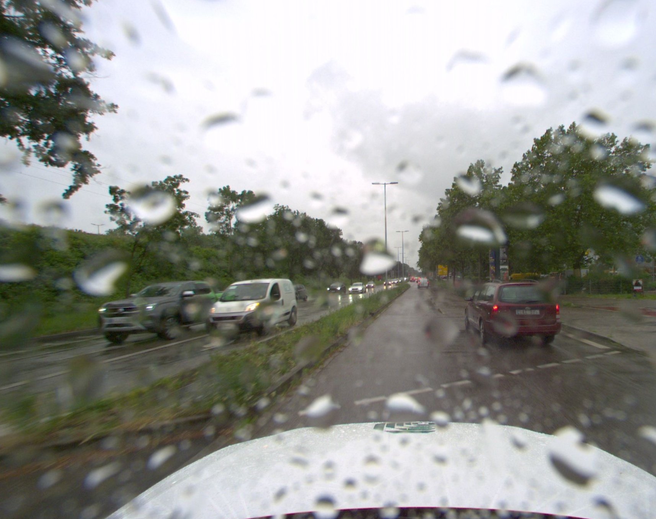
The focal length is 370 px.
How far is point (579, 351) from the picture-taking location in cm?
659

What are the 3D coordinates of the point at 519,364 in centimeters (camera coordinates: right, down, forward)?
(388, 209, 683)

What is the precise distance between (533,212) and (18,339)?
35.8 m

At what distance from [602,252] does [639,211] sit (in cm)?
432

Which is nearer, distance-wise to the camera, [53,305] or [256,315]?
[256,315]

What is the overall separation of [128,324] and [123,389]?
7985 millimetres

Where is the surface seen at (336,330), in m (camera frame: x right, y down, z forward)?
(0.28, 1.70, 9.06)

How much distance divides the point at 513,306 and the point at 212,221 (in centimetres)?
4777

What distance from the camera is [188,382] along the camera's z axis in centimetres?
546

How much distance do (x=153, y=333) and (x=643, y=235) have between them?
3657 centimetres

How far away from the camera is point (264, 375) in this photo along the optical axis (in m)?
4.78

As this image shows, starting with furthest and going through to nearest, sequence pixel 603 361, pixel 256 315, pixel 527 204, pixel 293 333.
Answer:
pixel 527 204
pixel 256 315
pixel 293 333
pixel 603 361

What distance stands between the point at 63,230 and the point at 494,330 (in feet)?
122

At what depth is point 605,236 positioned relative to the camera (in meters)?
28.3

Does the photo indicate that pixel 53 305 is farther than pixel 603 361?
Yes

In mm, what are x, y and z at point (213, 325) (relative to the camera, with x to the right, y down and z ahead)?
(-3085, 1850, 11232)

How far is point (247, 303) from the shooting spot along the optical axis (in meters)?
11.7

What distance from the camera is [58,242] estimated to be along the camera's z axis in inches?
1306

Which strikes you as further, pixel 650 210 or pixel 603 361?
pixel 650 210

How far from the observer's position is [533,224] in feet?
108

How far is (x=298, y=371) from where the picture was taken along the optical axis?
5.74 metres

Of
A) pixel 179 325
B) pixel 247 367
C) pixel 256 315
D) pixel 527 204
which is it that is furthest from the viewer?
pixel 527 204

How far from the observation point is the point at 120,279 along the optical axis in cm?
3267
